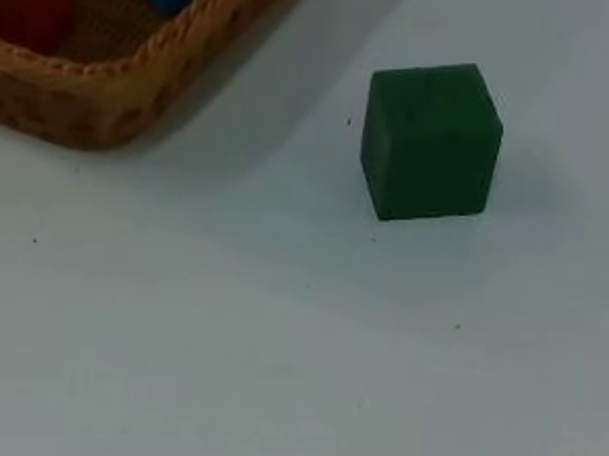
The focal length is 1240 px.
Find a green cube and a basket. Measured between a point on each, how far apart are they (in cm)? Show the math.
Green cube: at (428, 141), depth ~ 54.3 cm
Basket: at (68, 94), depth ~ 57.8 cm
Difference across the image ~ 16.1 cm
Depth difference = 57.8 - 54.3 = 3.5 cm
Total distance = sqrt(difference across the image**2 + depth difference**2) = sqrt(16.1**2 + 3.5**2) = 16.5 cm
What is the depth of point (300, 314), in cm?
54.1
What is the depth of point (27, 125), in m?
0.623
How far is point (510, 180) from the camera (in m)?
0.594
